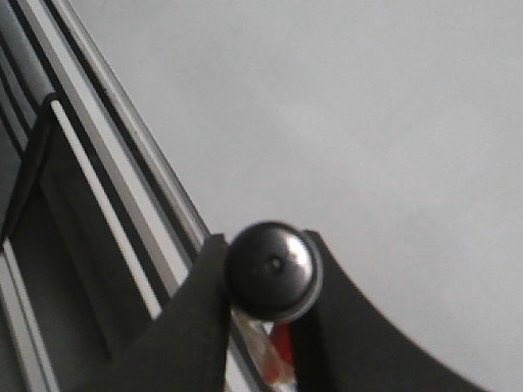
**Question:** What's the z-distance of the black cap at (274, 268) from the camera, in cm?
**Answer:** 8.0 centimetres.

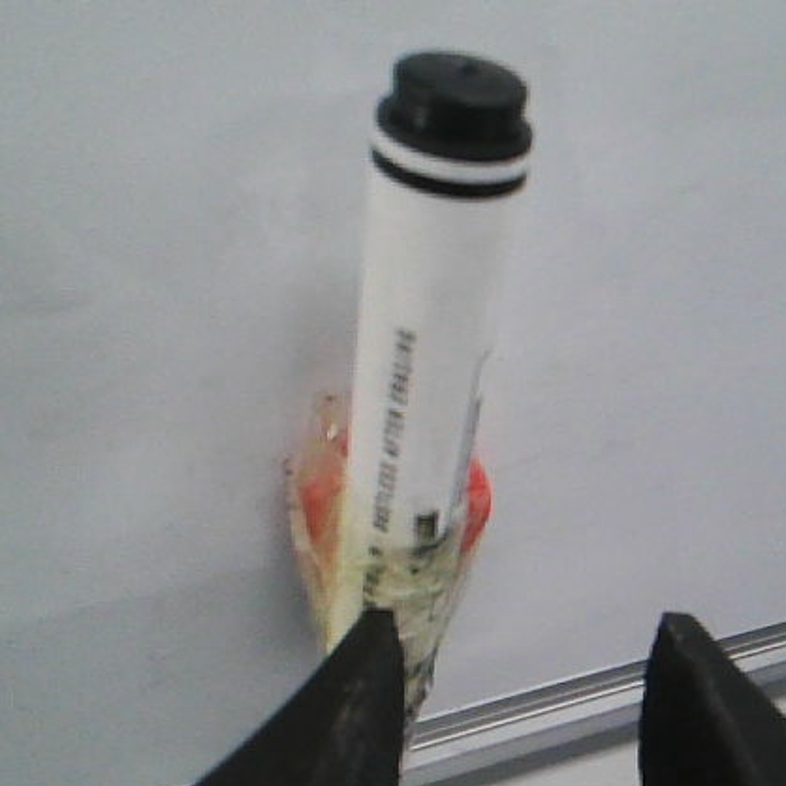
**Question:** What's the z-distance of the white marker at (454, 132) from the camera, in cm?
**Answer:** 8.8 centimetres.

